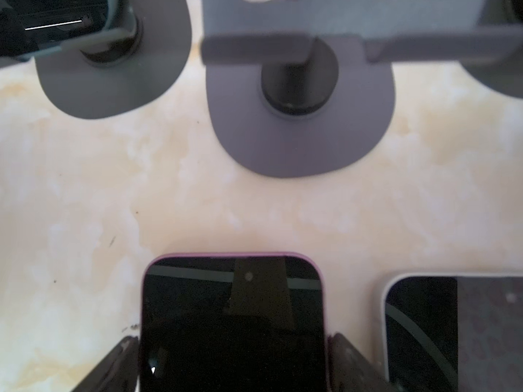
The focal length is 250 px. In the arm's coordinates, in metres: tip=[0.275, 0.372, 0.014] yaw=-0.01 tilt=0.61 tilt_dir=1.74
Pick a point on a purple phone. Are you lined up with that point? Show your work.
Purple phone: at (232, 365)
Spot straight below the gripper: (228, 350)
Error right in the image ≈ 0.002 m
Error up in the image ≈ -0.002 m
Image right, in the arm's axes = (cos(yaw), sin(yaw)) = (cos(-0.01), sin(-0.01)) = (1.000, -0.010)
Image up, in the arm's axes = (-sin(yaw), cos(yaw)) = (0.010, 1.000)
Move = error right * image right + error up * image up = 0.002 * (1.000, -0.010) + (-0.002) * (0.010, 1.000) = (0.002, -0.002) m
Target = tip + move = (0.275, 0.372) + (0.002, -0.002) = (0.277, 0.370) m
Length of the move = sqrt(0.002^2 + (-0.002)^2) = 0.003 m
Lined up (within 0.02 m)? 0.003 < 0.02, so yes
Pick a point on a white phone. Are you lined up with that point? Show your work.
White phone: at (490, 350)
Spot straight below the gripper: (228, 350)
Error right in the image ≈ 0.090 m
Error up in the image ≈ 0.003 m
Image right, in the arm's axes = (cos(yaw), sin(yaw)) = (cos(-0.01), sin(-0.01)) = (1.000, -0.010)
Image up, in the arm's axes = (-sin(yaw), cos(yaw)) = (0.010, 1.000)
Move = error right * image right + error up * image up = 0.090 * (1.000, -0.010) + 0.003 * (0.010, 1.000) = (0.090, 0.002) m
Target = tip + move = (0.275, 0.372) + (0.090, 0.002) = (0.365, 0.374) m
Length of the move = sqrt(0.090^2 + 0.002^2) = 0.090 m
Lined up (within 0.02 m)? 0.090 >= 0.02, so no
